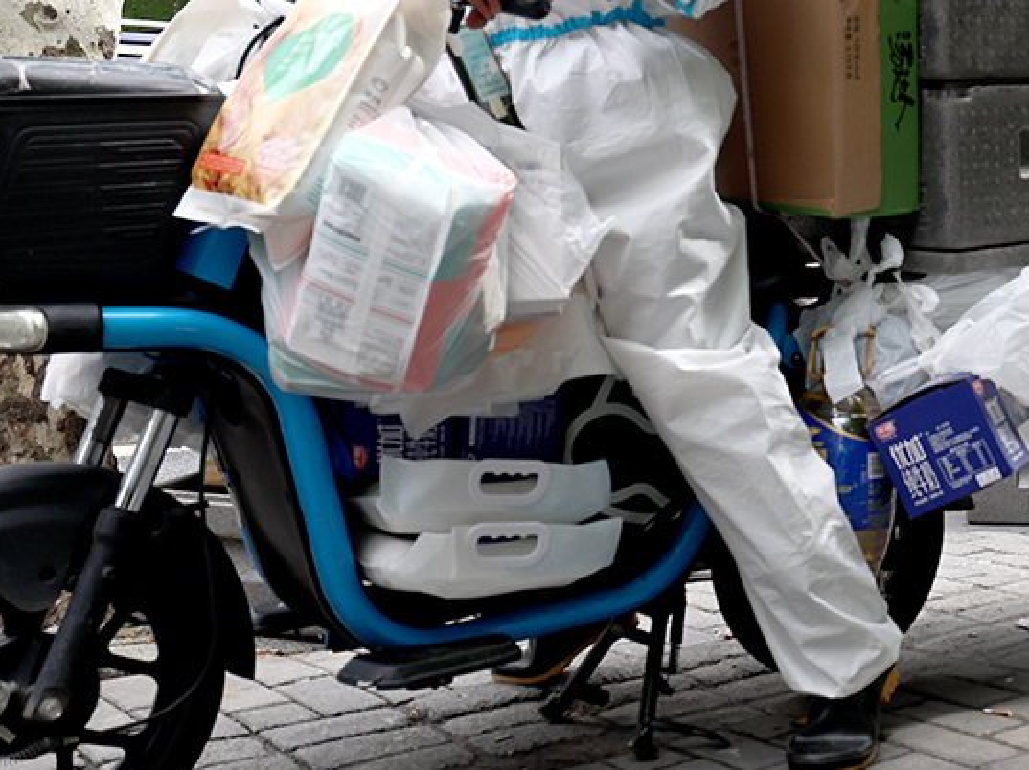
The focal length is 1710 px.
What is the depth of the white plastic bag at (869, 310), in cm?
346.3
